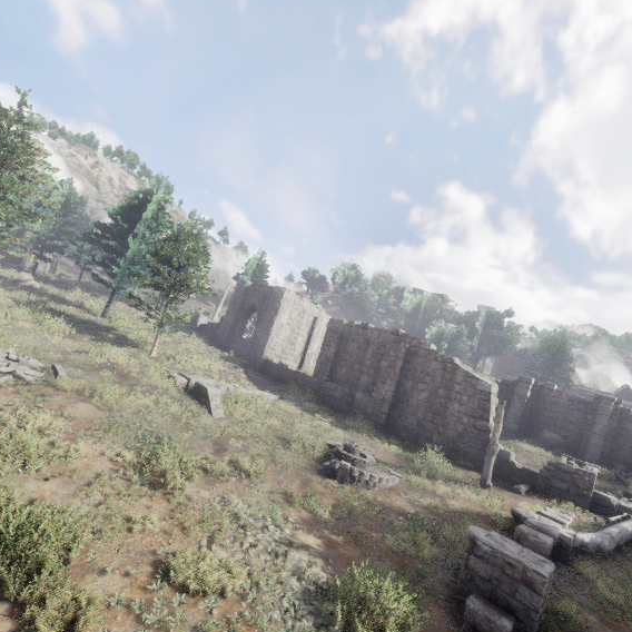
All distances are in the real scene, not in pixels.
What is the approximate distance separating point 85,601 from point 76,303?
1136 inches

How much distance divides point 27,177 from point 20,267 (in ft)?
81.5

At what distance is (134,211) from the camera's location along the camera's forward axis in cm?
2672

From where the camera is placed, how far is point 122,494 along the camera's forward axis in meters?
8.25

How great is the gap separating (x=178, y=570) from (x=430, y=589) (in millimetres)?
5610

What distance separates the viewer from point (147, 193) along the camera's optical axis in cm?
2709

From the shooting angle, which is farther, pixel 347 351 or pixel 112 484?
pixel 347 351

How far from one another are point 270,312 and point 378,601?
2278 cm

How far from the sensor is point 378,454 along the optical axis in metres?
16.5

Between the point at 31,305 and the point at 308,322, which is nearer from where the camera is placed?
the point at 31,305

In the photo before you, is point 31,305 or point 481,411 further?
point 31,305

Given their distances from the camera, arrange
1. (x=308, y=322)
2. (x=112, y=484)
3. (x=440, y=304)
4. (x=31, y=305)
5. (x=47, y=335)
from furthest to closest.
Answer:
(x=440, y=304) > (x=308, y=322) > (x=31, y=305) > (x=47, y=335) > (x=112, y=484)

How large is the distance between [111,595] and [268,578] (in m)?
2.89

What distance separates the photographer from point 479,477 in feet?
51.0

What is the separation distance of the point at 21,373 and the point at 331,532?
36.6ft

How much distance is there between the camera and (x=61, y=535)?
6.14 m

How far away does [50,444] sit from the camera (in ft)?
28.1

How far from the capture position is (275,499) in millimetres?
10218

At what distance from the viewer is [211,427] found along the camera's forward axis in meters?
13.7

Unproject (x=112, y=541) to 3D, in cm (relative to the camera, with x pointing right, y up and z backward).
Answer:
(-408, -454, -683)

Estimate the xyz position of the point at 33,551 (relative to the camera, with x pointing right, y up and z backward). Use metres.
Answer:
(-4.69, -3.93, -5.61)

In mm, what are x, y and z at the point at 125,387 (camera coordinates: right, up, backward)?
(-7512, -2862, -13619)

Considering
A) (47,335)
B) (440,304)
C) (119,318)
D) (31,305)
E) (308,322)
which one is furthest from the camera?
(440,304)
